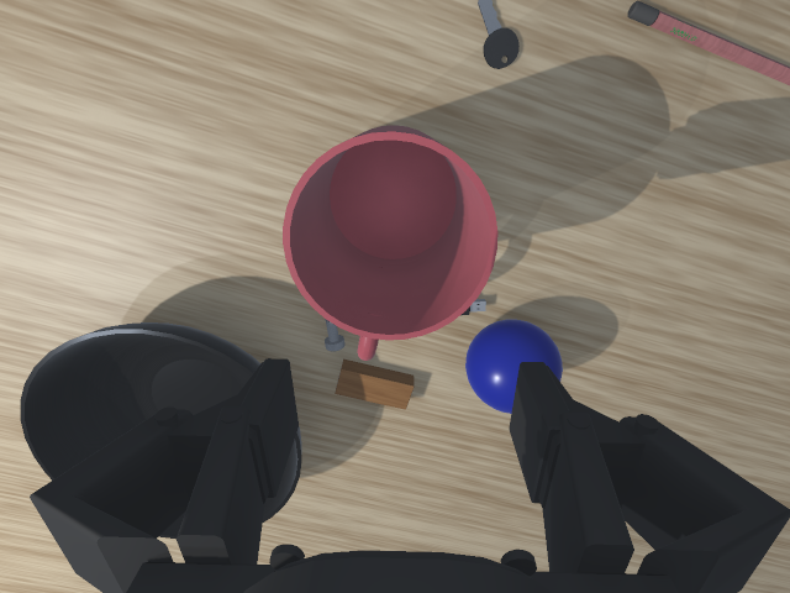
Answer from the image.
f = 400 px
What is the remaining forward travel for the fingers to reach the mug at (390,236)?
17.8 cm ahead.
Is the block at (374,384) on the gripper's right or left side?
I'd say left.
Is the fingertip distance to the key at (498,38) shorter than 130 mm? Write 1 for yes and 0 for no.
0
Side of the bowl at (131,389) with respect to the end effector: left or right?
Left!
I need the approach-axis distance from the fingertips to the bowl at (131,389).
16.6 cm or so.
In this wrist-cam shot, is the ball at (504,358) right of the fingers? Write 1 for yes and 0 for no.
1
